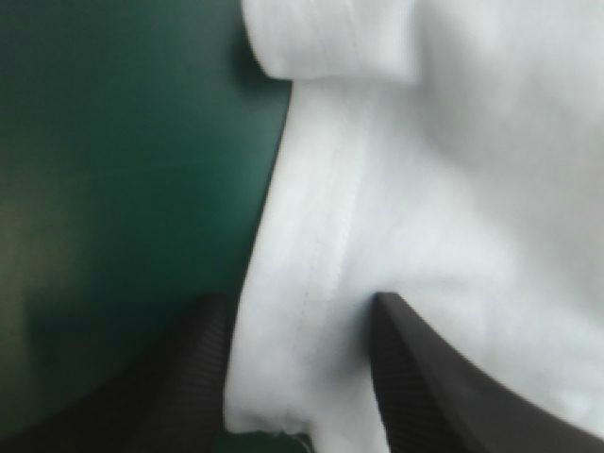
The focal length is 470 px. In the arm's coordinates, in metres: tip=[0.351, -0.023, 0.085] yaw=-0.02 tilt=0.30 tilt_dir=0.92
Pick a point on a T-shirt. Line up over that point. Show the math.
T-shirt: at (311, 284)
Going straight down, the gripper lands at: (304, 325)
Offset right in the image ≈ 0.002 m
Offset up in the image ≈ 0.012 m
Image right, in the arm's axes = (cos(yaw), sin(yaw)) = (cos(-0.02), sin(-0.02)) = (1.000, -0.020)
Image up, in the arm's axes = (-sin(yaw), cos(yaw)) = (0.020, 1.000)
Move = offset right * image right + offset up * image up = 0.002 * (1.000, -0.020) + 0.012 * (0.020, 1.000) = (0.002, 0.012) m
Target = tip + move = (0.351, -0.023) + (0.002, 0.012) = (0.353, -0.011) m
Distance to move = sqrt(0.002^2 + 0.012^2) = 0.012 m
Lined up before moving (within 0.02 m)? 0.012 < 0.02, so yes
